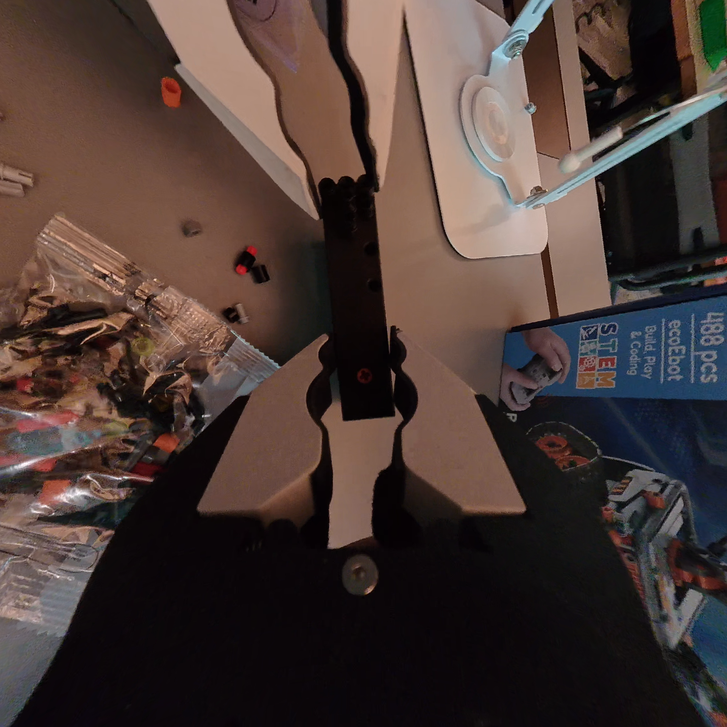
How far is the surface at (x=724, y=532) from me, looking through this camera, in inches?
Its depth is about 5.8 in.
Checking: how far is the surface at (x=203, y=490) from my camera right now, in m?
Looks like 0.066 m.
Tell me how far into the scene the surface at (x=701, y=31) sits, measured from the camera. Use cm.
The surface at (x=701, y=31) sits about 111.1 cm away.
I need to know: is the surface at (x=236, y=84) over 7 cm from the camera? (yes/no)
yes
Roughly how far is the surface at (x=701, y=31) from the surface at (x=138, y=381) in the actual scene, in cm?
roughly 204.9 cm
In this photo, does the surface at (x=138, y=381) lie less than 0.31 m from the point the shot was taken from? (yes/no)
yes
